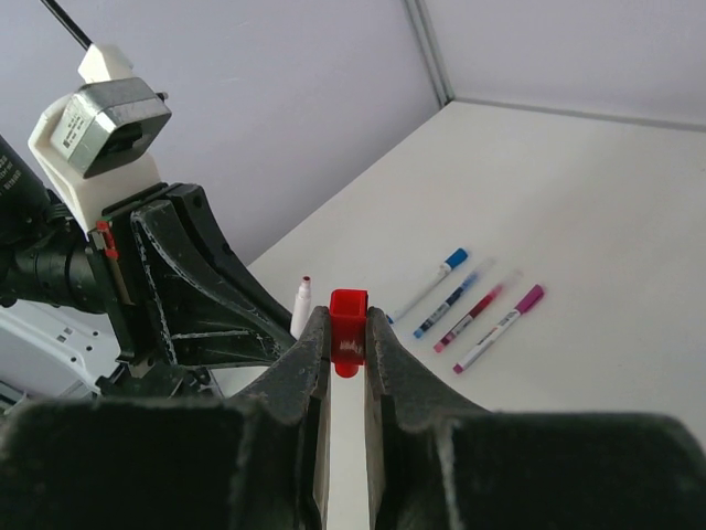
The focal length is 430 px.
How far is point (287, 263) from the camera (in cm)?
77.0
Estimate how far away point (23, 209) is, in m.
0.24
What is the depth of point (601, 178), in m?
0.59
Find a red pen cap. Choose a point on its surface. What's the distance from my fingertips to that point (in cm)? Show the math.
Where the fingertips would meet: at (351, 313), depth ≈ 14.9 cm
Red pen cap: at (349, 320), depth ≈ 13.4 cm
Ahead = object depth − fingertip depth = 13.4 − 14.9 = -1.5 cm
Right of the fingertips ≈ 0.0 cm
Down from the fingertips ≈ 0.0 cm
Total distance = √(ahead² + right² + down²) = √((-1.5)² + 0.0² + 0.0²) = 1.5 cm
